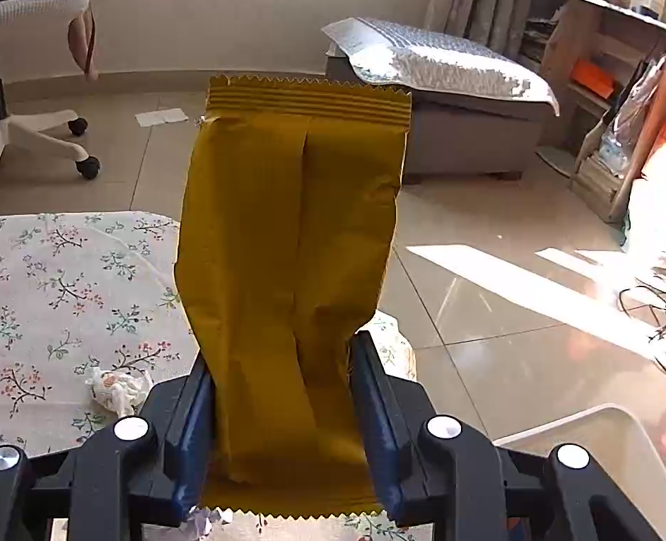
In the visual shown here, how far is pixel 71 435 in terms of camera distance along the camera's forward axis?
26.6cm

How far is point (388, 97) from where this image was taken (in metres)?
0.105

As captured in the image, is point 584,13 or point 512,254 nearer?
point 512,254

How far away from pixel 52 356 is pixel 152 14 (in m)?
1.552

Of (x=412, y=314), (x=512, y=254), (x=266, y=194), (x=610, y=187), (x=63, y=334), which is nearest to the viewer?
(x=266, y=194)

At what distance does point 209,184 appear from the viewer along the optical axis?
0.327 ft

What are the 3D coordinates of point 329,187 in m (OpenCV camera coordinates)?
(-0.001, -0.020, 0.103)

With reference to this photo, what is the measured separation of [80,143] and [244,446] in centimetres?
134.6

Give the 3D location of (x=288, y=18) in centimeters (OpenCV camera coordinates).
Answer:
(-15.9, -98.9, 151.0)

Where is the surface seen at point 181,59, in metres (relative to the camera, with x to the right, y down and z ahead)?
(-0.592, -0.837, 1.514)

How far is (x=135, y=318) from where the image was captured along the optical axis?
1.195 feet

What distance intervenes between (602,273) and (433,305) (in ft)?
1.911

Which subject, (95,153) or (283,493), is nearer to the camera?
(283,493)

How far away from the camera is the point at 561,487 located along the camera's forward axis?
0.062m

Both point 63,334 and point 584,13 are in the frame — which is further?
point 584,13

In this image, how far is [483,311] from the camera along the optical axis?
2.779 ft

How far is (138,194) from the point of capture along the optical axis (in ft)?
3.197

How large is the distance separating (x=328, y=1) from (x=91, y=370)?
166.0 centimetres

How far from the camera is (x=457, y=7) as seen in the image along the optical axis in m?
1.424

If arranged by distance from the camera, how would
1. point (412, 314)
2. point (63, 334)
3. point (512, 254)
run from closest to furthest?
point (63, 334)
point (412, 314)
point (512, 254)

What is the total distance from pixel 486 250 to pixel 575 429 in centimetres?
70.2

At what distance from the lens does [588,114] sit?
156.3 cm

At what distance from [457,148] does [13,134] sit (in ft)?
4.057
